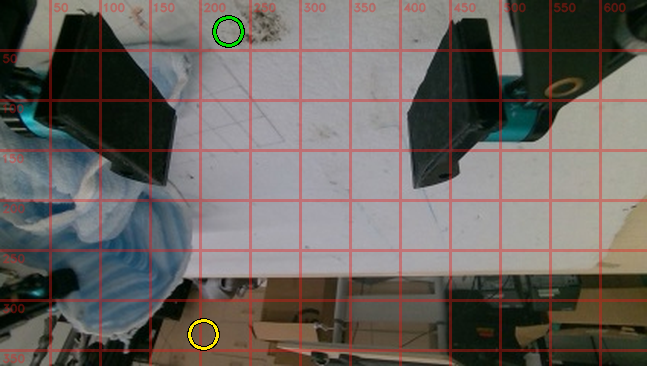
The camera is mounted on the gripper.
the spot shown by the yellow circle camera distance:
290 centimetres
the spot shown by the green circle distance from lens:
15 centimetres
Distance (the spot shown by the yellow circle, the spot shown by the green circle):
325 centimetres
